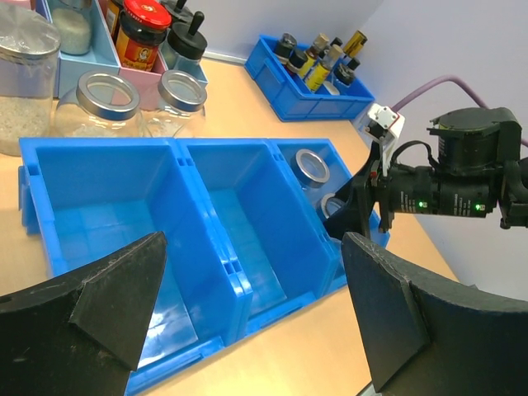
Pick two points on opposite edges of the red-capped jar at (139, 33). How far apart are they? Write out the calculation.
Real size ~ 6.2 cm
Edge pixels: (119, 29), (164, 38)
Size in pixels = sqrt((164 - 119)**2 + (38 - 29)**2) = 46 px
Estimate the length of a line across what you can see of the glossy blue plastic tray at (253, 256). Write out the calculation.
Real size ~ 24.8 cm
Edge pixels: (183, 139), (183, 368)
Size in pixels = 368 - 139 = 229 px
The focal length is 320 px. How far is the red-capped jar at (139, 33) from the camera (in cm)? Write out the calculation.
Depth = focal length * real size / size in pixels = 320 * 6.2 / 46 = 43.1 cm
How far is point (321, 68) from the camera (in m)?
0.78
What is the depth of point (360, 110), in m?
0.94
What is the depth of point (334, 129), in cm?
86.1
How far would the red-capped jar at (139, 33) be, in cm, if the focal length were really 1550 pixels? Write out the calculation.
Depth = focal length * real size / size in pixels = 1550 * 6.2 / 46 = 208.9 cm
